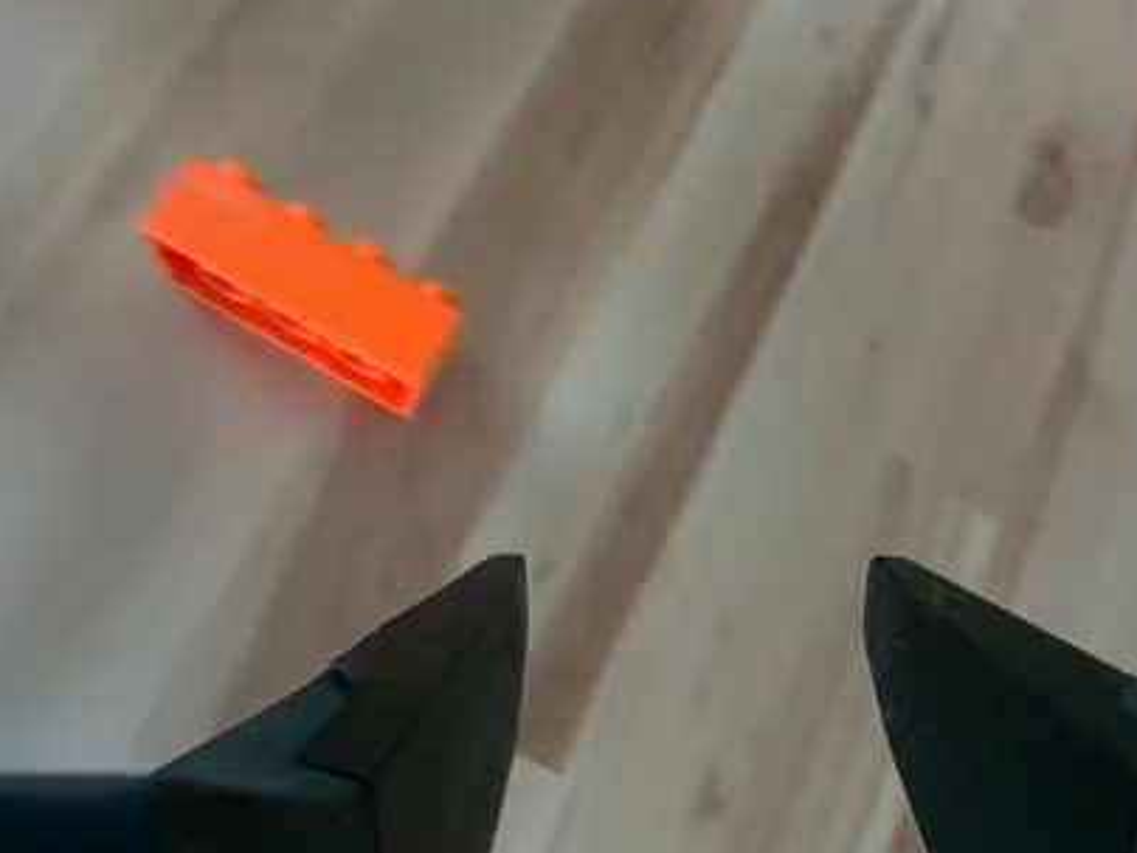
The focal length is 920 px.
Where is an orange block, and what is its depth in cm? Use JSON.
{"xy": [299, 280], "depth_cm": 18.8}
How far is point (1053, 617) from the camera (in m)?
0.262
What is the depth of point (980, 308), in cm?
27.3
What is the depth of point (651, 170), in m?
0.250
